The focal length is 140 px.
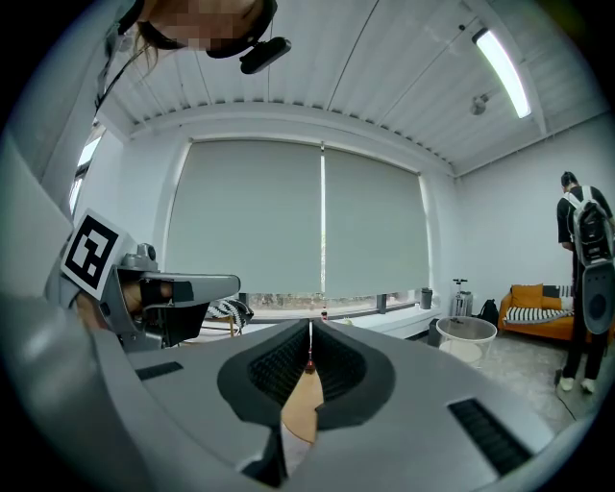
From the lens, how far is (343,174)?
138.6 centimetres

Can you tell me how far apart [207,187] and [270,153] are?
661 millimetres

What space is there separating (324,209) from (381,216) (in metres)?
0.665

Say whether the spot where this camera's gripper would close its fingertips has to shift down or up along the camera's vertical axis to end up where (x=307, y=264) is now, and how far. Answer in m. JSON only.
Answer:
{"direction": "down", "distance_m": 0.105}

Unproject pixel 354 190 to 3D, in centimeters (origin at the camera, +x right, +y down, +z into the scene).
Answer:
(44.4, -58.2, 140.8)

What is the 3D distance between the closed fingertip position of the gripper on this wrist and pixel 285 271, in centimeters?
114.0

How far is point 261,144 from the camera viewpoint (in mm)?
1182

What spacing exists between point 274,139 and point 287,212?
766 mm

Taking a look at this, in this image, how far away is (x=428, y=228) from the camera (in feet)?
5.687

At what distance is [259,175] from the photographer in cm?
117.7

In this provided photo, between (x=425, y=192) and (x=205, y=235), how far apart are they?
2.727 metres

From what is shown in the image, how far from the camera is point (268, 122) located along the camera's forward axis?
3.597 feet

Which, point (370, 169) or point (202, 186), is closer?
point (202, 186)

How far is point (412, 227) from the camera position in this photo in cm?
161.5

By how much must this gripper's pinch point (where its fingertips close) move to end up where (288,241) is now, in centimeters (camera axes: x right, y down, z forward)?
(-18.6, -9.7, 112.2)

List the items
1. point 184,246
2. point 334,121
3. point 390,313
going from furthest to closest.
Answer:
point 390,313, point 334,121, point 184,246

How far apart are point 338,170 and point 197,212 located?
1396 millimetres

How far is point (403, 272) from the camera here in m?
1.553

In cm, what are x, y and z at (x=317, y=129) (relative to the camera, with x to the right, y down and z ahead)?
(6.5, -120.2, 123.6)

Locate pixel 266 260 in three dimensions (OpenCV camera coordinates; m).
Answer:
(-0.373, 0.118, 1.177)

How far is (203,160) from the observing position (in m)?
1.044

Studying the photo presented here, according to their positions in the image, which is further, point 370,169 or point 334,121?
point 370,169

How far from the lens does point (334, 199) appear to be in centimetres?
134.9

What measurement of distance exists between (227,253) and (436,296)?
102.98 inches

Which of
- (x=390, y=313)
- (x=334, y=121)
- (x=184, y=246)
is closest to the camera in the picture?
(x=184, y=246)

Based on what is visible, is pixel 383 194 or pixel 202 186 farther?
pixel 383 194

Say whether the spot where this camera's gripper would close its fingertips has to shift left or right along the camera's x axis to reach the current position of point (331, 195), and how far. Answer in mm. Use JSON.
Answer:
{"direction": "right", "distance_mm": 198}
